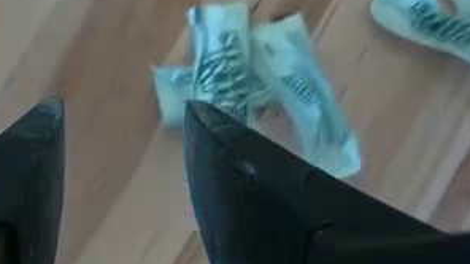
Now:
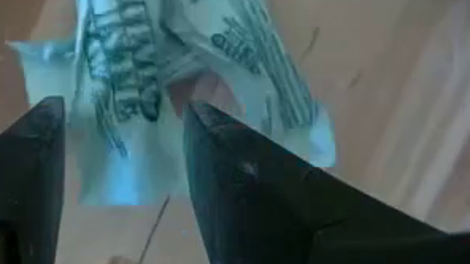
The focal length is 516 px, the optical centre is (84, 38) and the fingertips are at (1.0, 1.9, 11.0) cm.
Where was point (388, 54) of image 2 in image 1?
[394, 111]
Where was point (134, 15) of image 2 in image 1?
[233, 54]
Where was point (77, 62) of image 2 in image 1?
[193, 84]
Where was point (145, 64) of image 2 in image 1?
[239, 86]
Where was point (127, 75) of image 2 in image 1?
[227, 92]
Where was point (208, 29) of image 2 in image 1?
[280, 72]
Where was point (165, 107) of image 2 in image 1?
[251, 120]
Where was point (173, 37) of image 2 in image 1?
[256, 76]
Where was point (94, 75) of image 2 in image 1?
[205, 91]
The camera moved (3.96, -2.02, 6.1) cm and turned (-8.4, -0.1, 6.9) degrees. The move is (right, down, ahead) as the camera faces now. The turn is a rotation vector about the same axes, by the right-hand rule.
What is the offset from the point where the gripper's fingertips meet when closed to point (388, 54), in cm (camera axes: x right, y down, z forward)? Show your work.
Same point in image 1: (394, 111)
Lens distortion: small
Corrected for the turn = (394, 111) rotated by (8.4, 0.1, -6.9) degrees = (396, -2)
Disparity in y = -2 − 54 = -56 px
Pixels from centre = -2 − 38 = -40 px
Depth = (focal length × move down − pixels from centre × move ahead) ÷ disparity = (516 × (-2.02) − (-40) × 6.1) ÷ (-56) = (-1042.32 − (-244)) ÷ (-56) = -798.32 ÷ (-56) = 14.3 cm
Right of the camera = (x − centre x) × depth ÷ focal length = (388 − 84) × 14.3 ÷ 516 = 8.4 cm
Down from the camera = (y − centre y) × depth ÷ focal length = (54 − 38) × 14.3 ÷ 516 = 0.4 cm
From the fingertips = (right, down, depth) − fingertips = (8.4, 0.4, 14.3) − (1.0, 1.9, 11.0) = (7.4, -1.5, 3.3) cm
Between the fingers? no
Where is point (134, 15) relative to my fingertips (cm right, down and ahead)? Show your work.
Same point in image 1: (233, 54)
Lens distortion: small
Corrected for the turn = (233, 54) rotated by (8.4, 0.1, -6.9) degrees = (232, -40)
Disparity in x = 232 − 134 = 98 px
Pixels from centre = 232 − 84 = 148 px
Depth = (focal length × move right − pixels from centre × move ahead) ÷ disparity = (516 × 3.96 − 148 × 6.1) ÷ 98 = (2043.36 − 902.8) ÷ 98 = 1140.56 ÷ 98 = 11.6 cm
Right of the camera = (x − centre x) × depth ÷ focal length = (134 − 84) × 11.6 ÷ 516 = 1.1 cm
Down from the camera = (y − centre y) × depth ÷ focal length = (15 − 38) × 11.6 ÷ 516 = -0.5 cm
From the fingertips = (right, down, depth) − fingertips = (1.1, -0.5, 11.6) − (1.0, 1.9, 11.0) = (0.1, -2.4, 0.6) cm
Between the fingers? no
